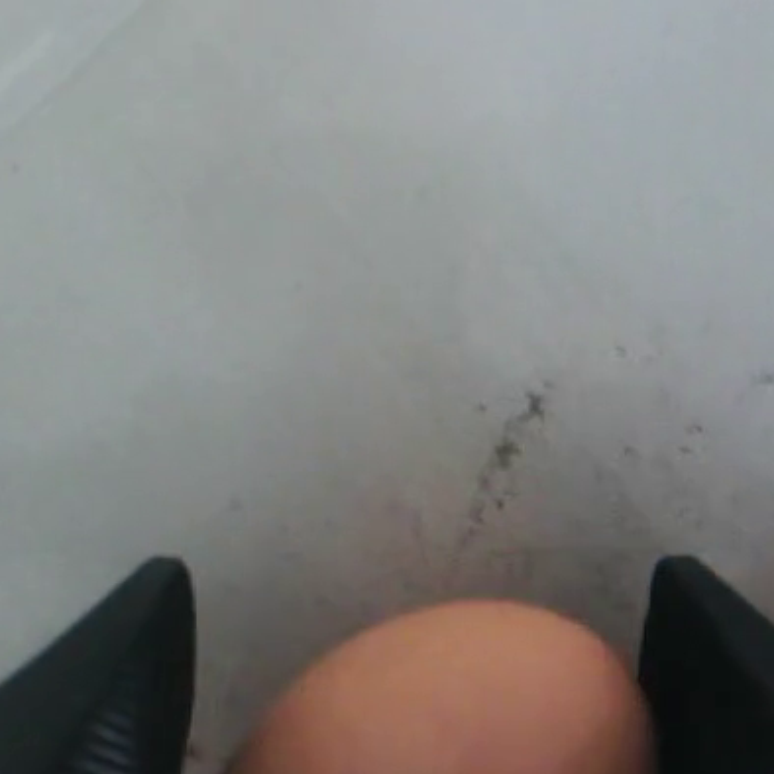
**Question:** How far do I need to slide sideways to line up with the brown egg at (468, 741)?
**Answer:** Roughly 0.4cm right for the brown egg at (468, 741).

